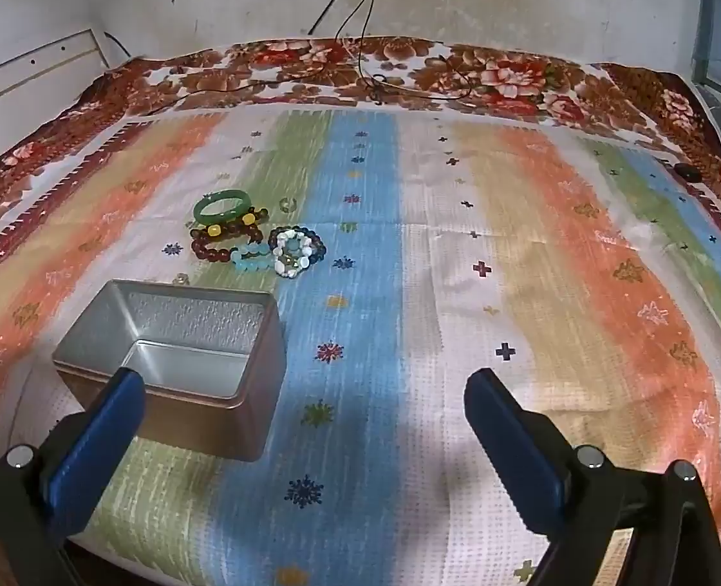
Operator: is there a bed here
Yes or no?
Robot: yes
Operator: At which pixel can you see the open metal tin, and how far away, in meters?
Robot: (179, 363), 0.293 metres
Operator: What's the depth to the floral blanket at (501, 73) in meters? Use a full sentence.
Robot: The z-distance from the camera to the floral blanket at (501, 73) is 0.858 metres.
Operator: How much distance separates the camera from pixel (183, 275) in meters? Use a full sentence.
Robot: In this image, the depth of pixel (183, 275) is roughly 0.371 metres.
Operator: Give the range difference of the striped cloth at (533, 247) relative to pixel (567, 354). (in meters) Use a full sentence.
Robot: The distance from the camera to the striped cloth at (533, 247) exceeds that to pixel (567, 354) by 0.116 metres.
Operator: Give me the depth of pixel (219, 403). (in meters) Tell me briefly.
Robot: The picture puts pixel (219, 403) at a depth of 0.197 metres.
